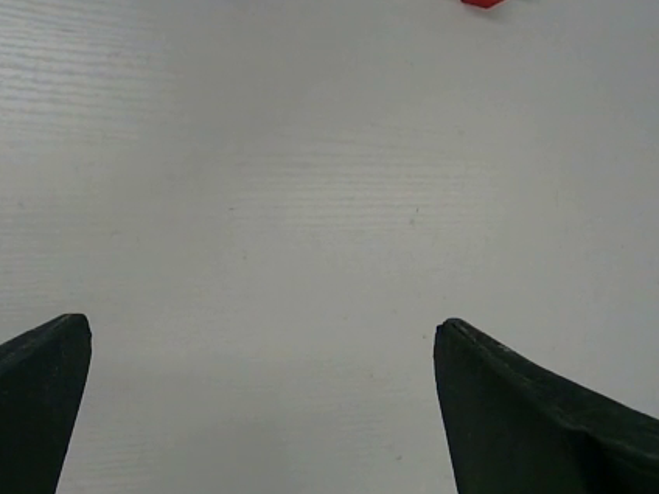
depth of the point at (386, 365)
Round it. 0.35 meters
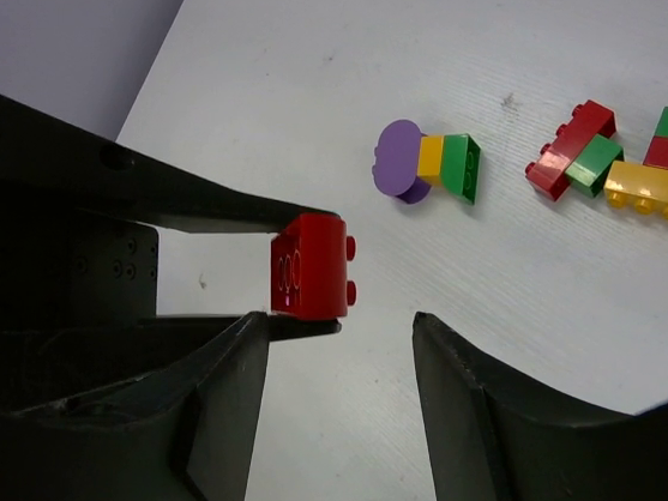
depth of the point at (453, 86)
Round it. 0.39 meters
